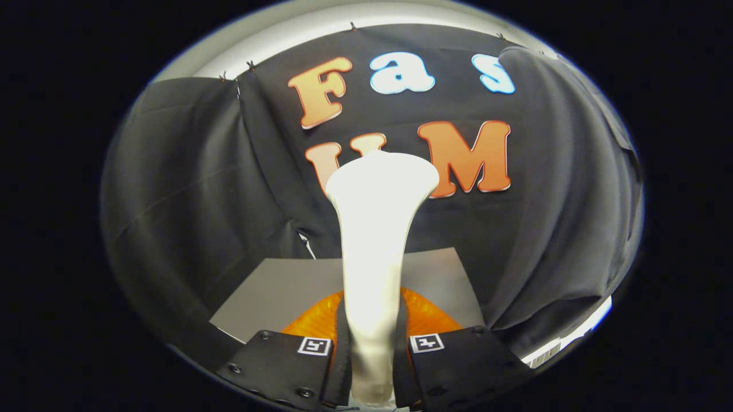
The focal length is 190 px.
quick check: the grey table seen at (286, 292) or the spot at (450, 303) closer to cam?
spot at (450, 303)
quick check: the spot at (487, 197) or the spot at (270, 243) closer to cam?
spot at (487, 197)
quick check: the spot at (315, 127) or the spot at (302, 339) closer to cam?
spot at (302, 339)
quick check: the spot at (484, 123) or the spot at (234, 147) closer to cam?
spot at (484, 123)
What is the distance between the spot at (315, 127) and the grey table seen at (286, 292), measured point to point? Measure in mm.
727
How much is the distance from the spot at (450, 303) to the spot at (487, 197)? Measure in mm.
540
